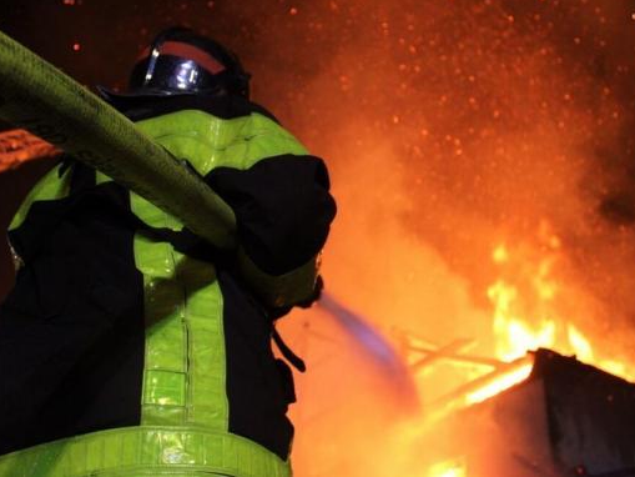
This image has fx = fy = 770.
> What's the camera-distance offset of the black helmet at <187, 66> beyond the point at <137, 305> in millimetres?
577
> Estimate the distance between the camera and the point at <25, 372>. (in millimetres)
1048
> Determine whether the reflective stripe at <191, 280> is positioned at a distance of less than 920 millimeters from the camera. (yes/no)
No.
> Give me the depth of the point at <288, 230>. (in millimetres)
1191
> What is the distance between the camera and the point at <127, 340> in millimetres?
1085
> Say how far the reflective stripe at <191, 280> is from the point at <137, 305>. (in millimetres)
97
